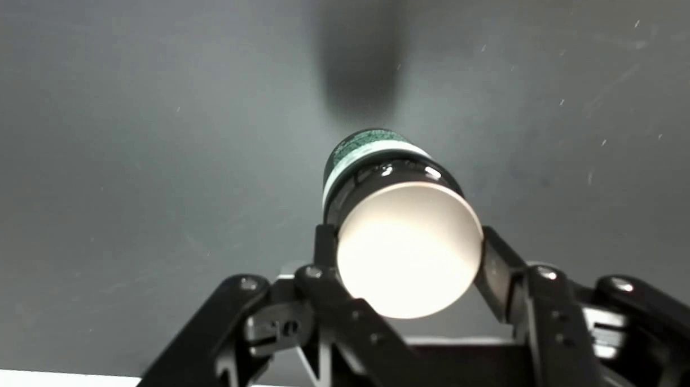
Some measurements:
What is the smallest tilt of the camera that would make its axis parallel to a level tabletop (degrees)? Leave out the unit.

63

